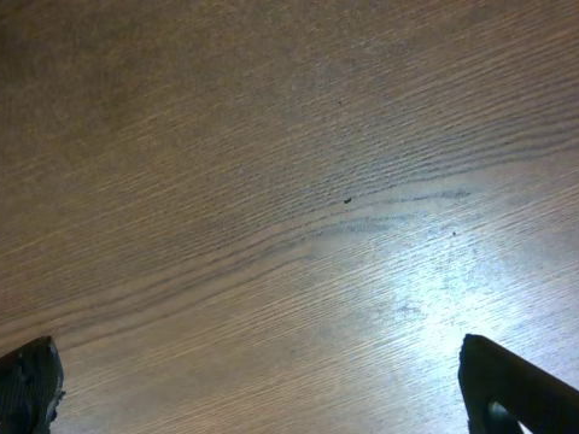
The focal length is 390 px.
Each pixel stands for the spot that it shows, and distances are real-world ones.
So how far is point (352,130) from point (251,229)?
=> 7.5 cm
Assess if point (436,150) is at a larger distance from the camera than point (70,33). (yes/no)
=> yes
Range to point (352,130)?
=> 20.9 cm
How long would a straight line from point (70,33) to point (414,62) be?
=> 16.8 cm
What's the distance between point (436,150) and point (493,220)?
=> 5.8 cm
Determine whether point (493,220) is positioned at a distance of less than 10 cm from the camera. (yes/no)
=> no
Is distance camera to point (251,229) smaller than 10 cm? (yes/no)
=> no
Range to point (414,62)?
=> 20.5 cm
